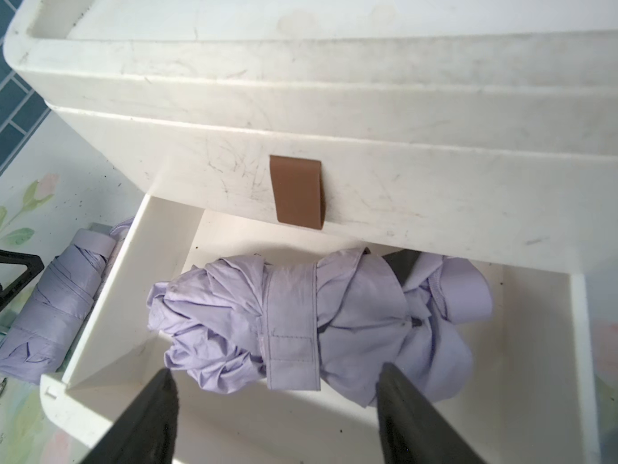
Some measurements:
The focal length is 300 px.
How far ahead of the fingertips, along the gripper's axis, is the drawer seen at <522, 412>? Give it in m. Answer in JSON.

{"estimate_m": 0.034}

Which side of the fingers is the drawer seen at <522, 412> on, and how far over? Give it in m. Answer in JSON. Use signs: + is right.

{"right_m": 0.131}

